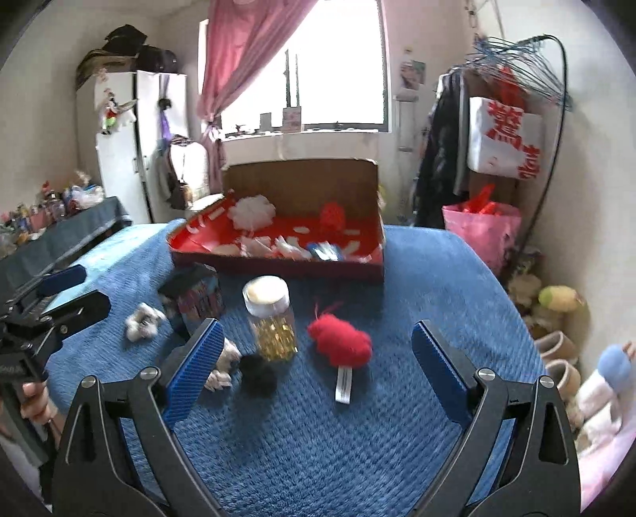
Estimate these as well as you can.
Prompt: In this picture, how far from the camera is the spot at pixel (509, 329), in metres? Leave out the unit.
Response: 0.232

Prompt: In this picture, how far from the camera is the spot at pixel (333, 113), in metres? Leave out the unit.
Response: 1.815

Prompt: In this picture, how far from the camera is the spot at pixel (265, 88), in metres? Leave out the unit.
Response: 1.805

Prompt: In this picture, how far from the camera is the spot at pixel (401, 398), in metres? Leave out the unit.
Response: 0.183

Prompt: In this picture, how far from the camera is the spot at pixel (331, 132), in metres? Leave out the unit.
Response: 1.802

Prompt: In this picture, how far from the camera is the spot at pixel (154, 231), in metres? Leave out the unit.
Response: 0.590

